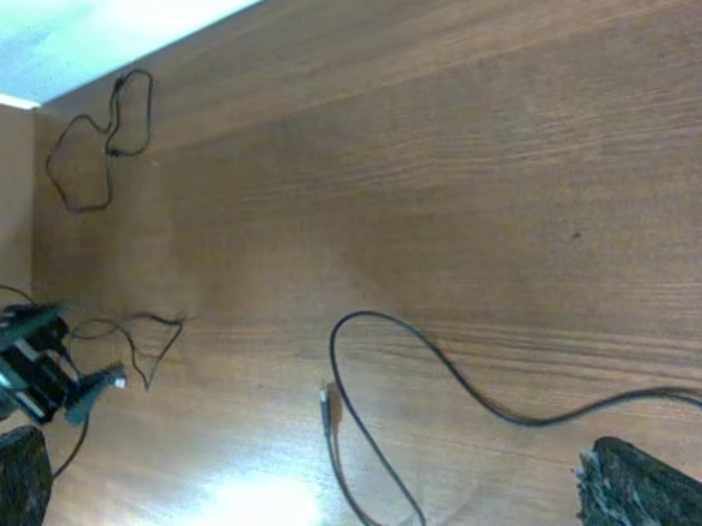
1. Which one is closer up, the spot at pixel (637,201) or the spot at pixel (427,246)?
[1] the spot at pixel (427,246)
[2] the spot at pixel (637,201)
2
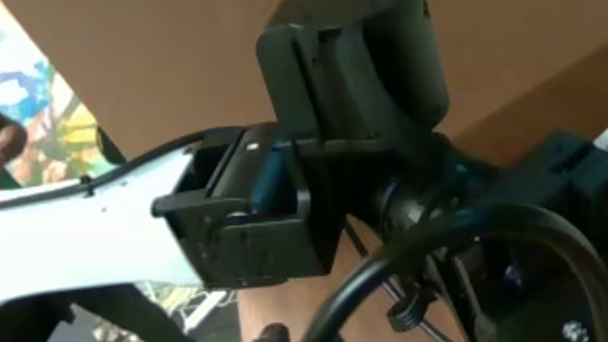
2. Which one is closer up, the spot at pixel (321,18) or the spot at pixel (175,4)?
[1] the spot at pixel (321,18)
[2] the spot at pixel (175,4)
1
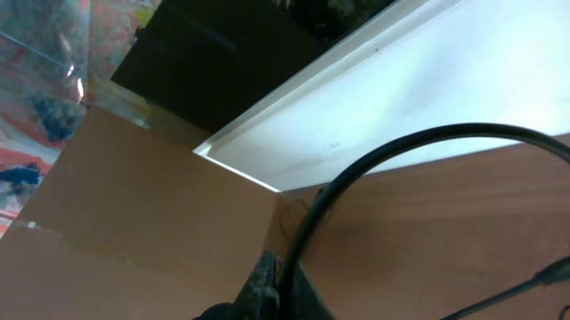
3. Which one is closer up, the spot at pixel (60,296) or the spot at pixel (143,69)?
[1] the spot at pixel (60,296)
[2] the spot at pixel (143,69)
1
